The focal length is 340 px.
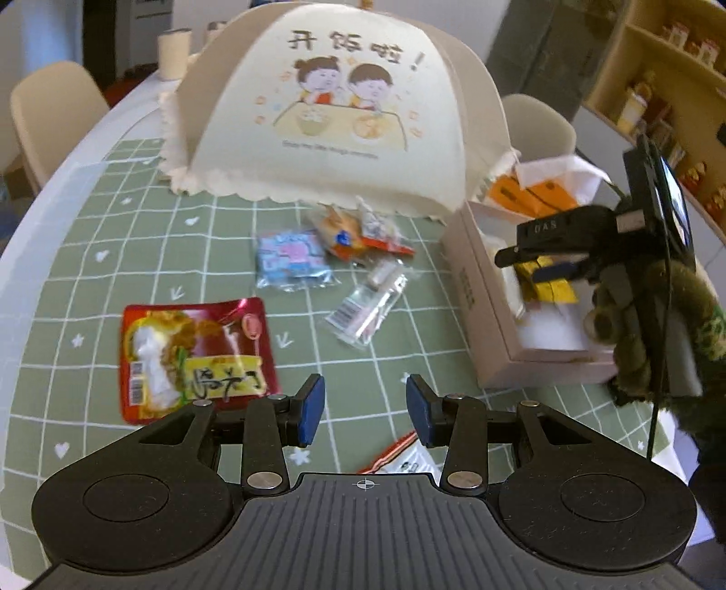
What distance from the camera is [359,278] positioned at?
1.101ft

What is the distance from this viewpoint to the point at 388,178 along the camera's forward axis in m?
0.403

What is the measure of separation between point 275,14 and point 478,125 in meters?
0.458

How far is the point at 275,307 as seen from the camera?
0.291 metres

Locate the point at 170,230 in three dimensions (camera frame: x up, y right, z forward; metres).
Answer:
(0.073, -0.206, 0.314)

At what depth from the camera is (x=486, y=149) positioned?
0.639m

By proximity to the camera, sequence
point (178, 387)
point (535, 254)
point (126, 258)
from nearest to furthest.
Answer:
point (178, 387) → point (535, 254) → point (126, 258)

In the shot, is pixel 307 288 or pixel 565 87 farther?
pixel 565 87

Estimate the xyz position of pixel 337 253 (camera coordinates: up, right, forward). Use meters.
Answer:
(0.042, -0.025, 0.311)

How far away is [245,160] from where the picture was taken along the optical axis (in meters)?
0.375

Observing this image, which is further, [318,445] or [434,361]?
[434,361]

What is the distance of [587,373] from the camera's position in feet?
0.978

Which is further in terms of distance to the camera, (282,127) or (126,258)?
(282,127)

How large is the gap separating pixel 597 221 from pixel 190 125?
1.899 ft

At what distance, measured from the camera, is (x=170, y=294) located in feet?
0.885

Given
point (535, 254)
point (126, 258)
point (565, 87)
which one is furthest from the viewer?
point (565, 87)

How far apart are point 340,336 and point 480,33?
83.58 inches

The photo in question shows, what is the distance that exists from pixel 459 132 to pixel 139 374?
439 mm

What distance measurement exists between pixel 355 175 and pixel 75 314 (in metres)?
0.348

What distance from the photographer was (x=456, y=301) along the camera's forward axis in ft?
1.148

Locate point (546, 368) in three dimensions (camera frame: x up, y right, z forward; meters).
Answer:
(-0.062, 0.164, 0.270)

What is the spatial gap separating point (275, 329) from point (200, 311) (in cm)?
6.5

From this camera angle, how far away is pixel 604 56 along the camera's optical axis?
2.814 feet
